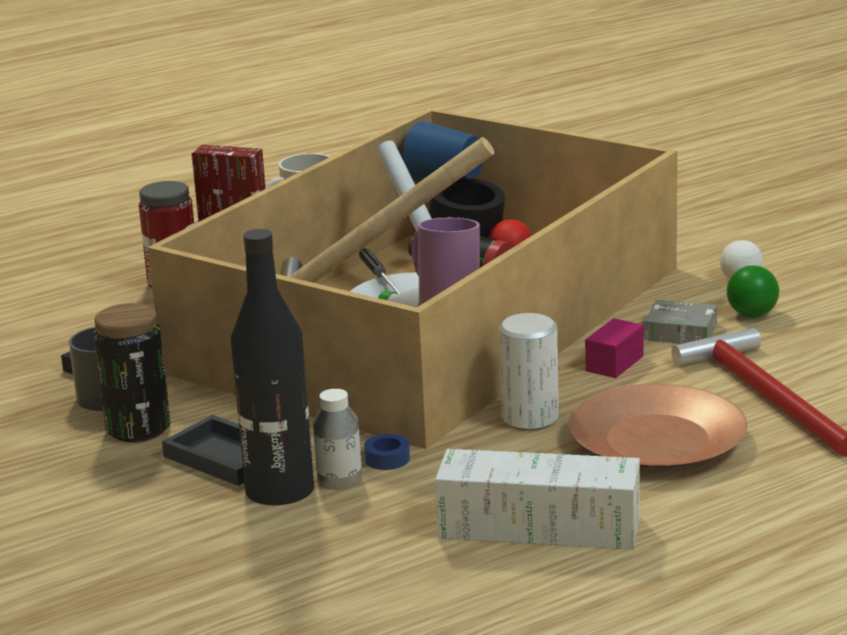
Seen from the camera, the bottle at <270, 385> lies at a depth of 2.05 m.
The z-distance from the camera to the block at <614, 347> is 2.34 m.
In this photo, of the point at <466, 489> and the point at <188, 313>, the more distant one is the point at <188, 313>.
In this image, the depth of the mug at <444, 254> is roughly 2.28 m.
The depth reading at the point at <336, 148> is 3.17 m.
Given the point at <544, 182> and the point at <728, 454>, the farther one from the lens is the point at <544, 182>.
